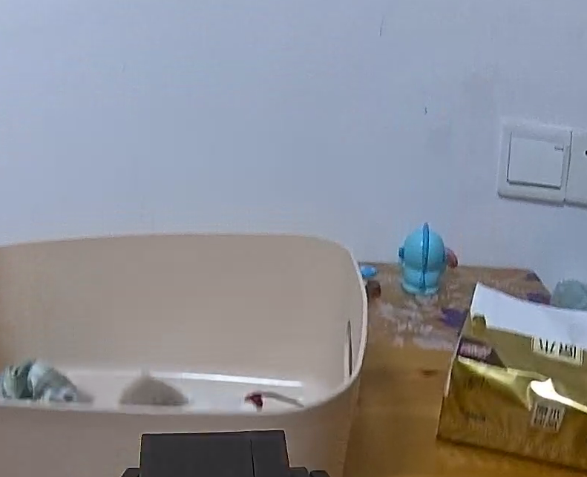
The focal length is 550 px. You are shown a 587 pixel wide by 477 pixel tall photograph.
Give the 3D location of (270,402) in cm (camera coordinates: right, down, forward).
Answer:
(-1.6, 11.7, 38.3)

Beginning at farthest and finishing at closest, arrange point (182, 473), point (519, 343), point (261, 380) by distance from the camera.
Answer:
point (261, 380)
point (519, 343)
point (182, 473)

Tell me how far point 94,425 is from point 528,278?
54.8cm

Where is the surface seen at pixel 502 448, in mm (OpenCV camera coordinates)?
(141, 131, 328)

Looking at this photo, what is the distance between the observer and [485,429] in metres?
0.329

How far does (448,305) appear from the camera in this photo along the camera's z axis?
0.543 meters

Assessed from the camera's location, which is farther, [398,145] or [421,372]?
[398,145]

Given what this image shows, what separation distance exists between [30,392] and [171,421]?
20.6cm

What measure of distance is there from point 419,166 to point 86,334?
1.313 feet

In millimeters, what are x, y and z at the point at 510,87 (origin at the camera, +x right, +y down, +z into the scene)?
(244, -179, 580)

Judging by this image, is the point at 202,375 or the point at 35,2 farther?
the point at 35,2

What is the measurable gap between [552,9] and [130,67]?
0.481m

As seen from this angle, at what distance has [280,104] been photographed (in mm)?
604

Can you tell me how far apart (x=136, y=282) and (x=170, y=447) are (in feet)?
0.952

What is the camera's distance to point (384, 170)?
620 millimetres

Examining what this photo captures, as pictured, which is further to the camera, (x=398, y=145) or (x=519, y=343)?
(x=398, y=145)

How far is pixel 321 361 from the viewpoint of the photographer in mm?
386

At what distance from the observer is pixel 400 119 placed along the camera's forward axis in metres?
0.602

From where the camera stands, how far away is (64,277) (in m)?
0.400

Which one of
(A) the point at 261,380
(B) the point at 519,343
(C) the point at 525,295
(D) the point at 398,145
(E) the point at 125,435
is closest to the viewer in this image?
(E) the point at 125,435

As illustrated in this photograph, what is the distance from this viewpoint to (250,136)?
0.617 meters

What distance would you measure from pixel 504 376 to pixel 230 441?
9.57 inches

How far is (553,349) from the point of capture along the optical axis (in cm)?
33.6
